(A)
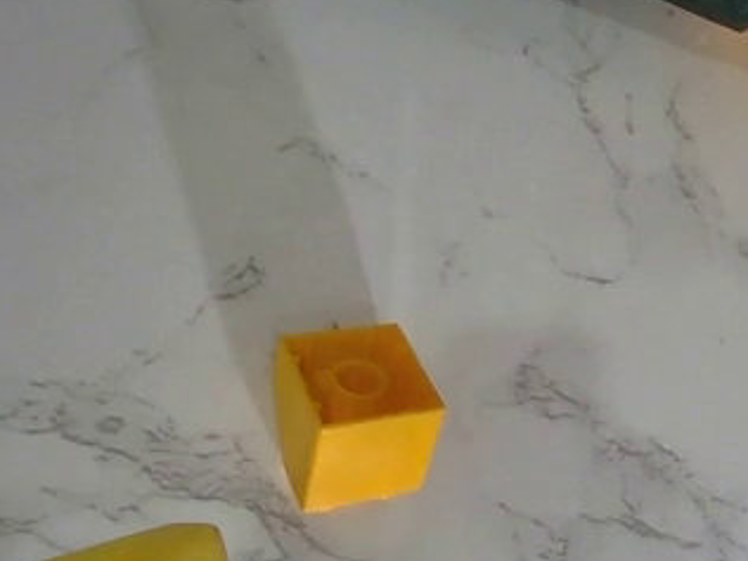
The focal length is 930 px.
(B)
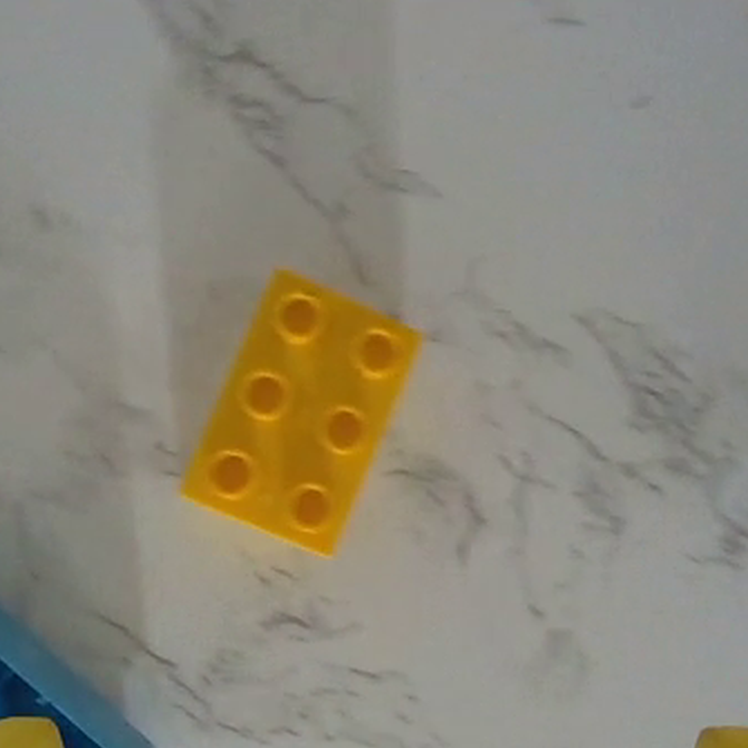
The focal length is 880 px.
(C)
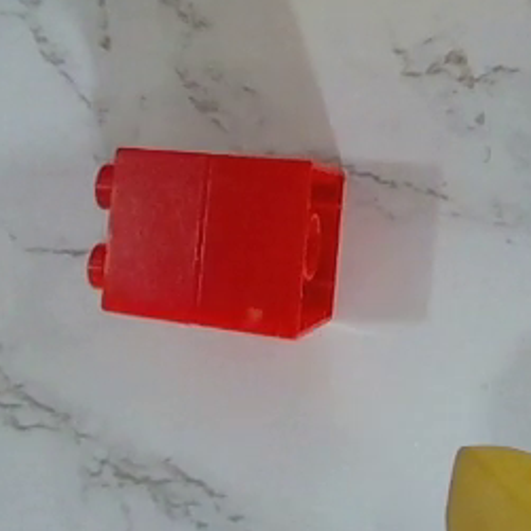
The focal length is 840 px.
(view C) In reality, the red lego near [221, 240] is 0.031 metres wide.
